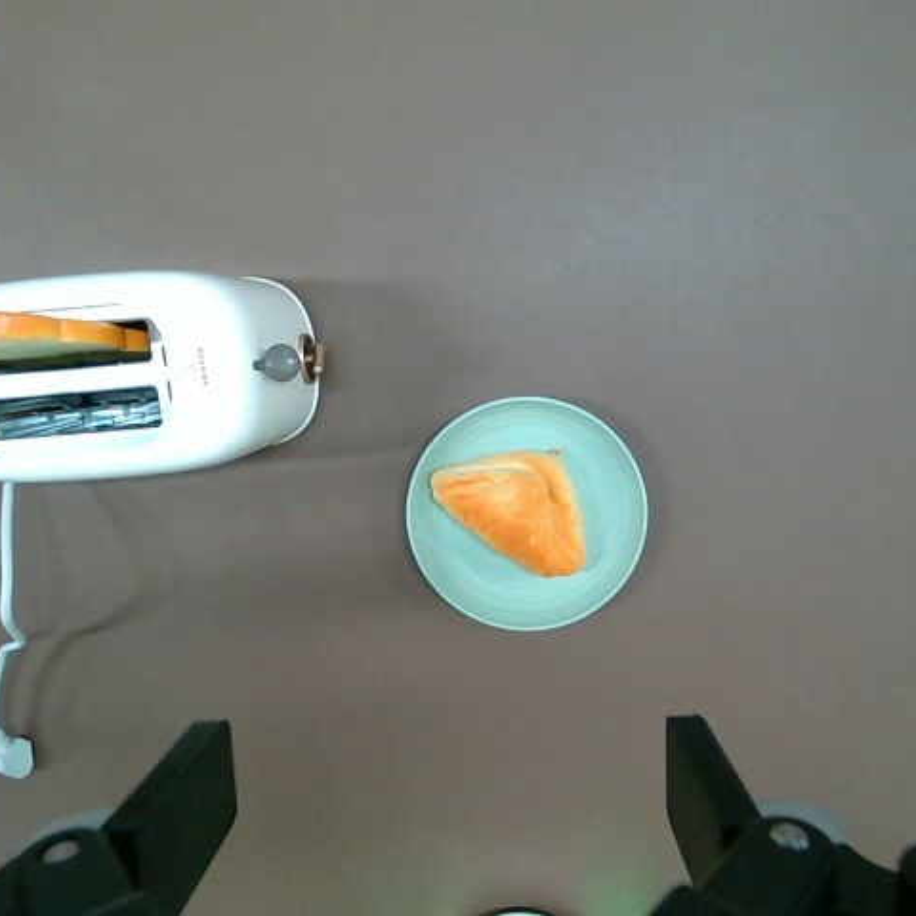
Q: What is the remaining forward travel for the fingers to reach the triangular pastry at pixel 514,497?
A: 42.8 centimetres
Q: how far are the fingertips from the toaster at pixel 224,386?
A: 35.7 centimetres
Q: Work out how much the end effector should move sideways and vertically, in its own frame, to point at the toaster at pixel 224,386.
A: left: 16.5 centimetres and up: 6.0 centimetres
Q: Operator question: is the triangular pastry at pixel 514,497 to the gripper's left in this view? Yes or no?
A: no
